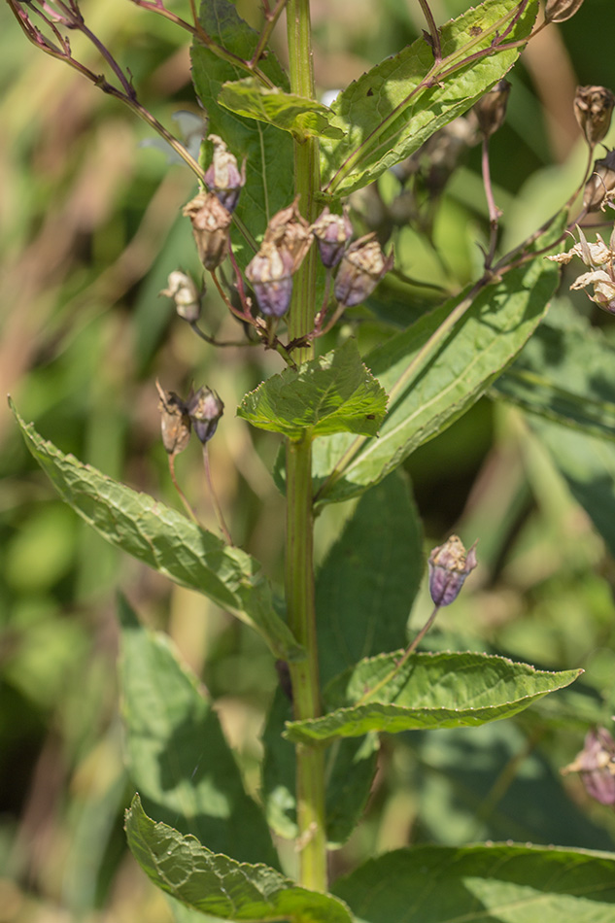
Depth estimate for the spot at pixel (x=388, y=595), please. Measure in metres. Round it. 0.30
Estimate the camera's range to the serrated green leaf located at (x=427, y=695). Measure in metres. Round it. 0.25
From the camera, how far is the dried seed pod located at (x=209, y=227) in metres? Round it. 0.23
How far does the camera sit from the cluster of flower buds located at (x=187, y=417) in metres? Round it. 0.26
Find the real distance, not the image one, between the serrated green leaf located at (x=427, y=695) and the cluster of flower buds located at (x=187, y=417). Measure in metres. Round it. 0.06
